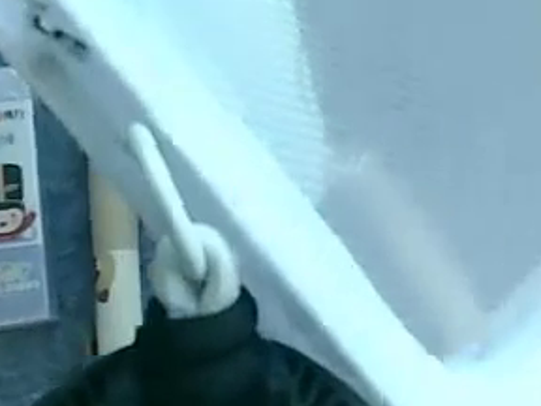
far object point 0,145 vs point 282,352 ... point 0,145
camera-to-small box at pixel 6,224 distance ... 196 mm
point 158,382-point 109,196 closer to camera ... point 158,382
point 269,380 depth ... 114 mm
